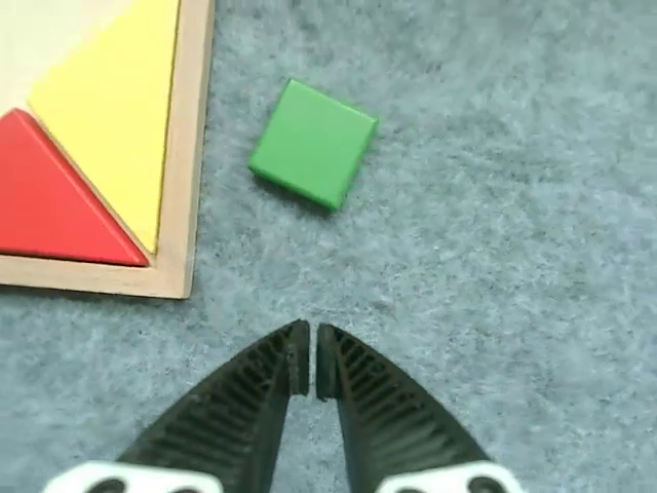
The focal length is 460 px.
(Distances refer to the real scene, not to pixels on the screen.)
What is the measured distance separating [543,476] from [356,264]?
0.343ft

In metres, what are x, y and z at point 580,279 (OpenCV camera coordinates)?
(0.088, 0.012, 0.171)

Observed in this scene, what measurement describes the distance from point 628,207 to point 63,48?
214mm

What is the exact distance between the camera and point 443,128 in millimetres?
171

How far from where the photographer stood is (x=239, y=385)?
98 mm

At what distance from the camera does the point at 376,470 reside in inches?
3.09

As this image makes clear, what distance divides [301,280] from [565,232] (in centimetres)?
9.9

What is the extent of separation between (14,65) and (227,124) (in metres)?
0.079

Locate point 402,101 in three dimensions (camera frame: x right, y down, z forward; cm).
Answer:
(2.3, -5.4, 17.1)

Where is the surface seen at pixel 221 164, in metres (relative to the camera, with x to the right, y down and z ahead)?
(-0.044, -0.030, 0.170)

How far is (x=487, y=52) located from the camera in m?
0.171

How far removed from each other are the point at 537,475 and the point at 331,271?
0.352ft

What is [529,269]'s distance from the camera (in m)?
0.171

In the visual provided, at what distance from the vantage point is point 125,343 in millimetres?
171

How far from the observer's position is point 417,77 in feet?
0.560

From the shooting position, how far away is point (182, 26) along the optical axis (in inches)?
6.31

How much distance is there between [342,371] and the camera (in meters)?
0.108

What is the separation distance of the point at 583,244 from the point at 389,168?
0.077 meters
